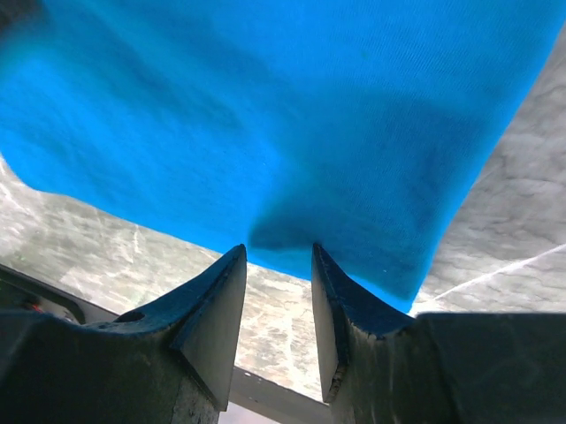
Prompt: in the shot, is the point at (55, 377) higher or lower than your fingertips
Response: lower

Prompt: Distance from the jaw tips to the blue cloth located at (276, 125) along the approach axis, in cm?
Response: about 1.3 cm

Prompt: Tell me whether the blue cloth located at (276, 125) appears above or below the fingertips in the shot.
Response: above

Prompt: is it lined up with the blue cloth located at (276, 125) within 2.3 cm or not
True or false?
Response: false

